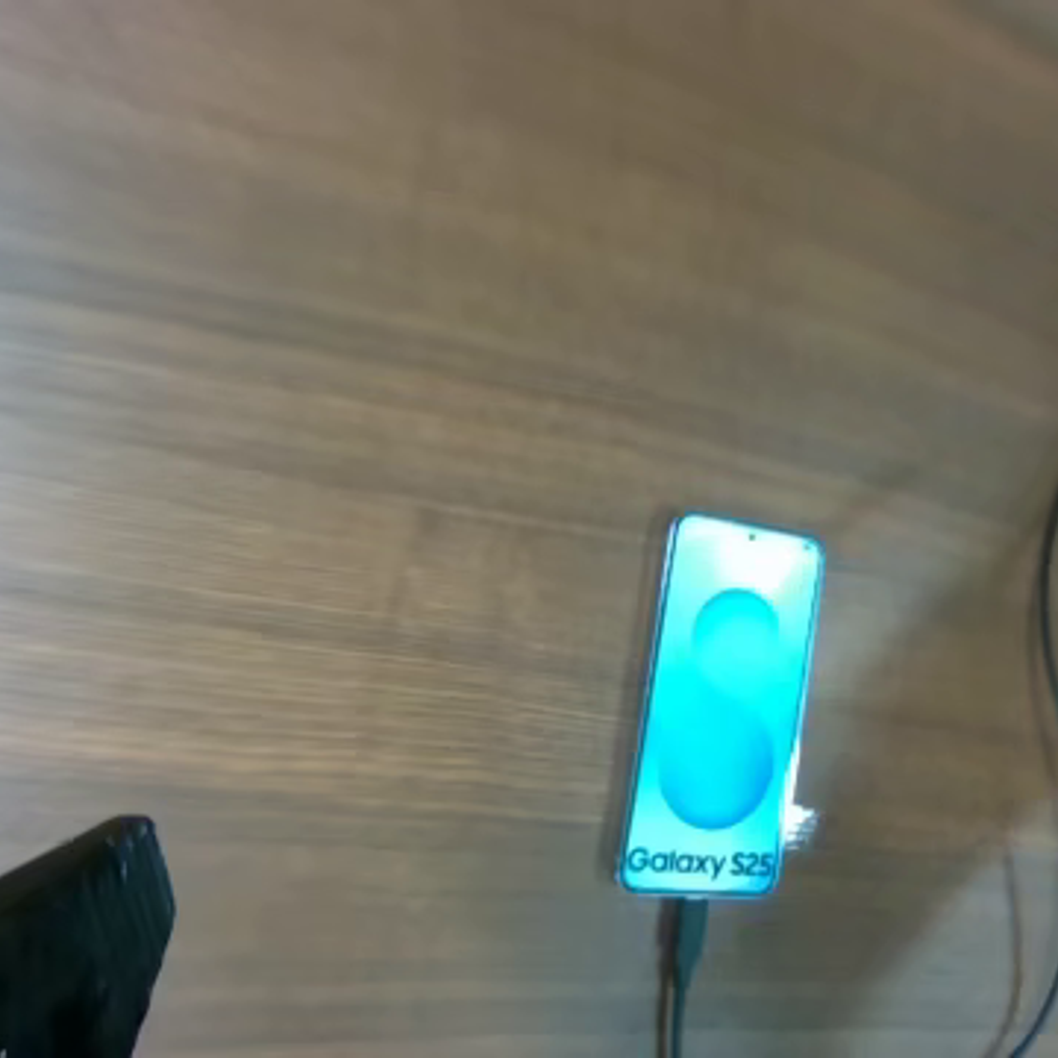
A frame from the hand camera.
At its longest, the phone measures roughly 14.2 cm.
